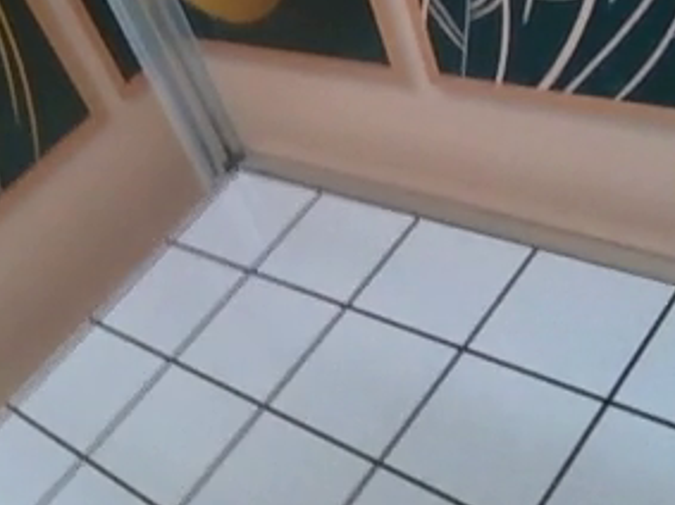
Now determine: the point at (597,163) or the point at (22,127), which is farther from the camera?
=> The point at (22,127)
Now determine: the point at (602,15) or the point at (3,444), which is farther from the camera?
=> The point at (3,444)
is the point at (75,170) further away than 57 in from cam
=> No
How far are the point at (75,170) and the point at (3,444) from each other?
=> 9.8 in
Let me know the depth of the point at (87,256).
=> 33.1 in
How much distance separates the camera from the point at (442,217)?
=> 29.4 in
